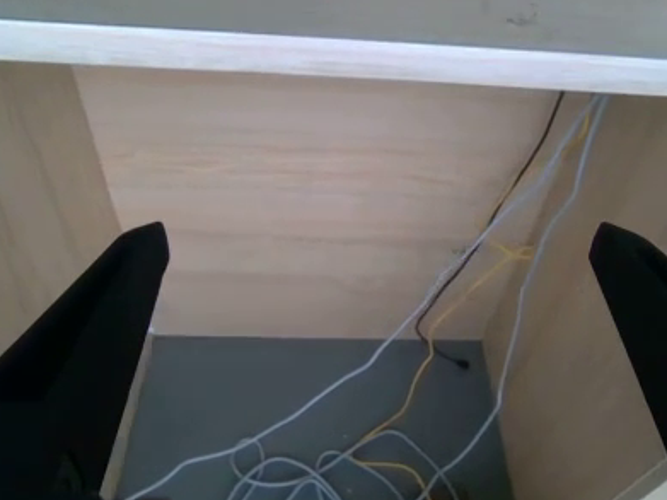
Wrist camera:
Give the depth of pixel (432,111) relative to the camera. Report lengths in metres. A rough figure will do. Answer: Its depth is about 0.86 metres.
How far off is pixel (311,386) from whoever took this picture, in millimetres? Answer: Its depth is about 1194 millimetres.
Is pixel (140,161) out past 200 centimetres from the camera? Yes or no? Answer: No
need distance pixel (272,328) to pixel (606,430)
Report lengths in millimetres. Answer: Straight line: 696 millimetres.
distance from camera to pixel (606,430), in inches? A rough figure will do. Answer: Depth: 31 inches.
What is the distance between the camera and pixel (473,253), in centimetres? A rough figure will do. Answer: Somewhere near 108 centimetres.
